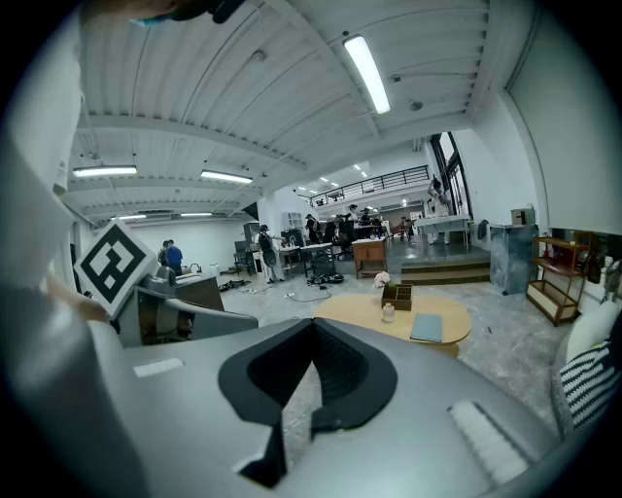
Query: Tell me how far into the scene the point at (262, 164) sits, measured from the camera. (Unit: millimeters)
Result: roughly 3008 millimeters
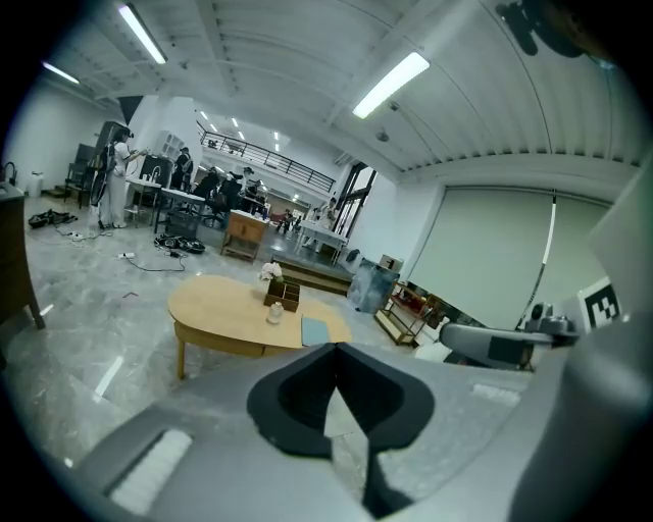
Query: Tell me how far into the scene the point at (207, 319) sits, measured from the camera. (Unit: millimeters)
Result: roughly 514 millimeters
